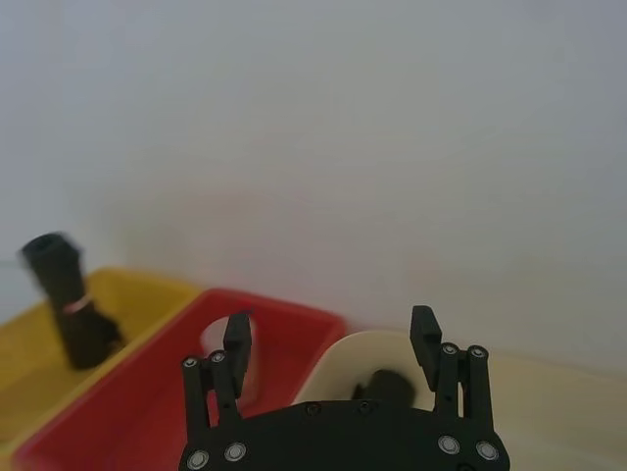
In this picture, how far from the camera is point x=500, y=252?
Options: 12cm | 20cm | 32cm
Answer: 32cm
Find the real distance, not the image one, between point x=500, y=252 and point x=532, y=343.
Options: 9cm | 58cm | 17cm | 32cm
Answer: 9cm
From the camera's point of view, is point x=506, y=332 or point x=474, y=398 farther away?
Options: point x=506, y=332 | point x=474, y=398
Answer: point x=506, y=332
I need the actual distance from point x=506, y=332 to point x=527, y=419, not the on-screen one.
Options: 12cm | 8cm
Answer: 8cm
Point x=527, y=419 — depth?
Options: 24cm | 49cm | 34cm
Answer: 34cm
